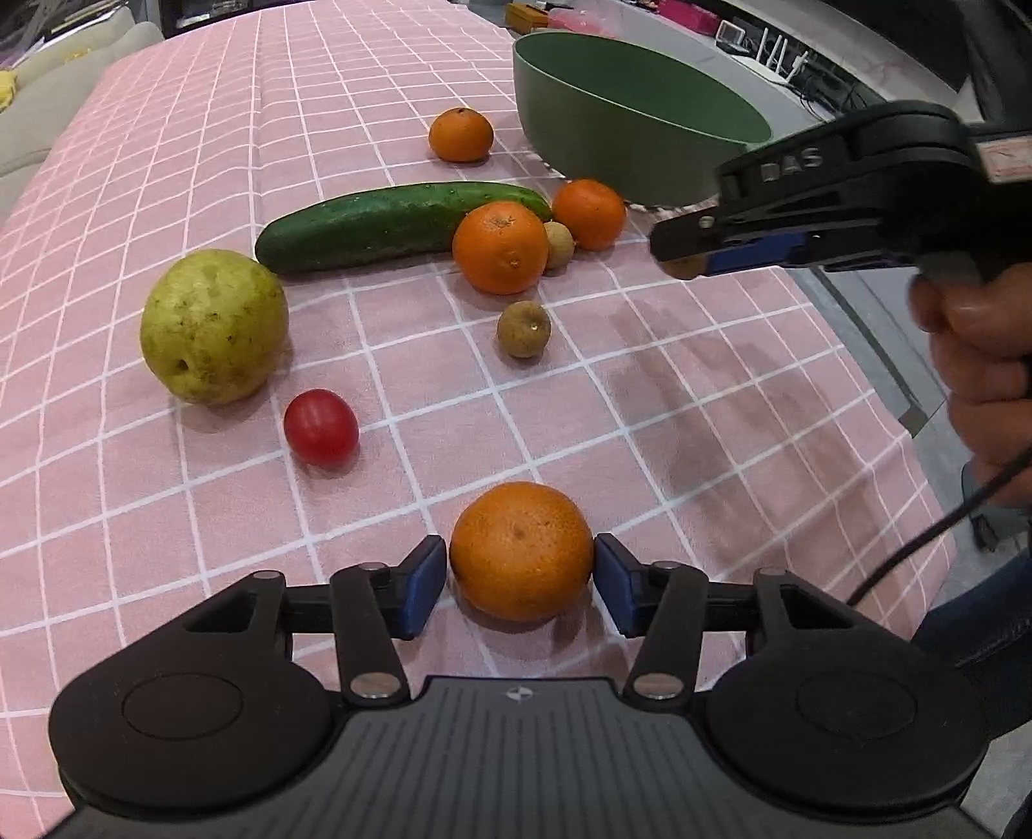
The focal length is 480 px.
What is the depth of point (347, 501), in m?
0.177
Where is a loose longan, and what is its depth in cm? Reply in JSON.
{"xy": [523, 330], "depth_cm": 20.8}
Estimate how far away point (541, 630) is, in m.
0.167
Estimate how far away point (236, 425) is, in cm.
18.1
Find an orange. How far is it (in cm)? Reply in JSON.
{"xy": [522, 550], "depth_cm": 13.4}
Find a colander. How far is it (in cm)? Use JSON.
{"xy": [620, 130], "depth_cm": 23.4}
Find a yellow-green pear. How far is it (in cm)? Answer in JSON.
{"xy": [213, 326], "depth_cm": 14.4}
